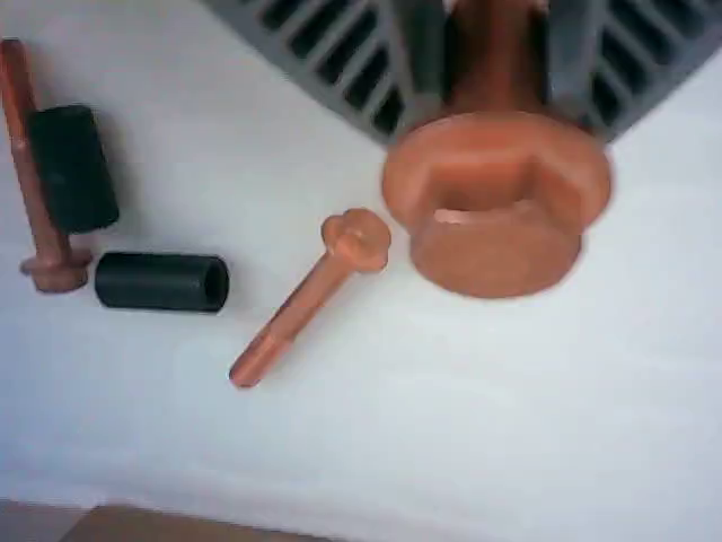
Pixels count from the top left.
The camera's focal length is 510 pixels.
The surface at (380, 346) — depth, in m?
0.247

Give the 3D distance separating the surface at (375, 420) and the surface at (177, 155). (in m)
0.155

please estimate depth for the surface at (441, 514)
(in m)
0.252

